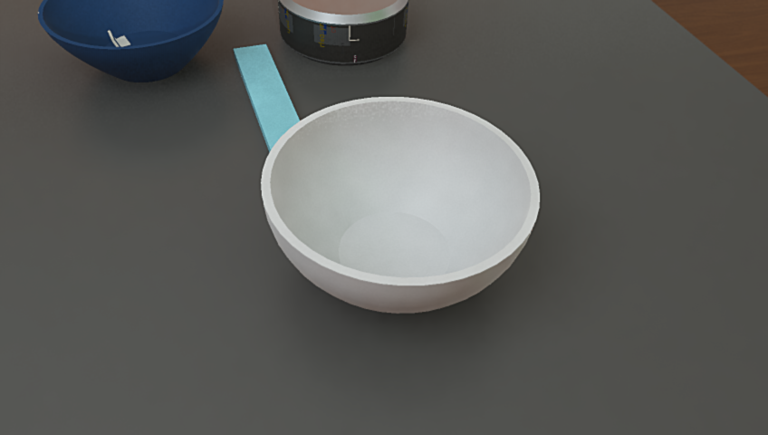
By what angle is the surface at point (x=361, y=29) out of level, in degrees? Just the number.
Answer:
90
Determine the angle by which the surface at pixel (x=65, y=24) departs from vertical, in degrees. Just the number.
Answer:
33
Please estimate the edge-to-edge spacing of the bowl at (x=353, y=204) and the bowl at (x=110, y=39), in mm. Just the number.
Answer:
112
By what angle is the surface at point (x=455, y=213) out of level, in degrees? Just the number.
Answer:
43
